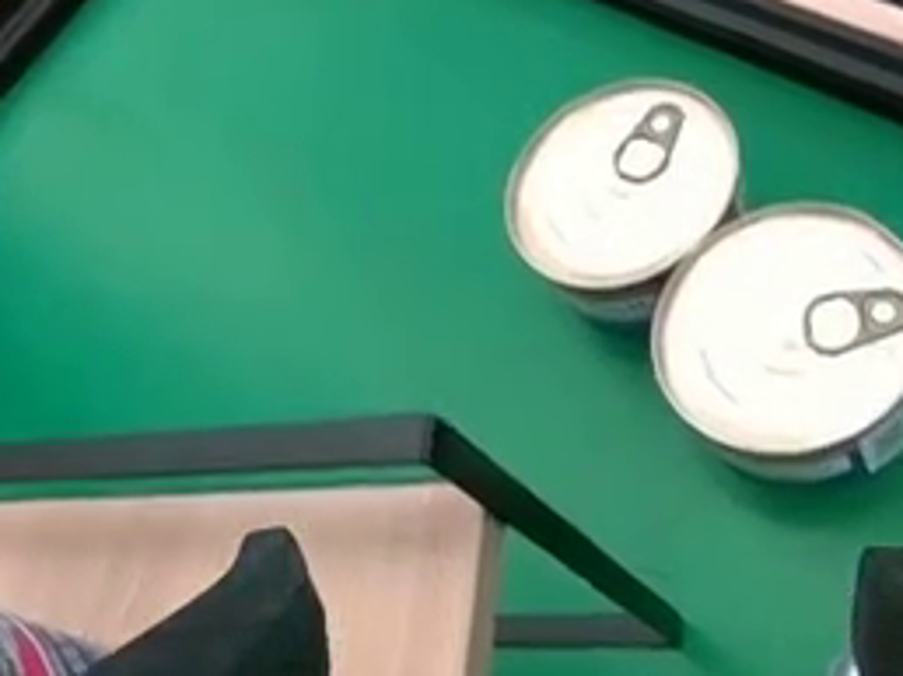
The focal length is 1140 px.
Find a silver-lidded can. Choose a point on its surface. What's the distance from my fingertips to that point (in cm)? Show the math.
Where the fingertips would meet: pixel (603, 588), depth ≈ 10.9 cm
Silver-lidded can: pixel (631, 173), depth ≈ 40.1 cm
Forward = object depth - fingertip depth = 40.1 - 10.9 = 29.2 cm
Right of the fingertips ≈ 3.8 cm
Down from the fingertips ≈ -9.7 cm
Straight-line distance = √(forward² + right² + down²) = √(29.2² + 3.8² + (-9.7)²) = 31.0 cm
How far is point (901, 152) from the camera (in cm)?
41.3
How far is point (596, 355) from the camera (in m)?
0.429
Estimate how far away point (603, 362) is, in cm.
42.6
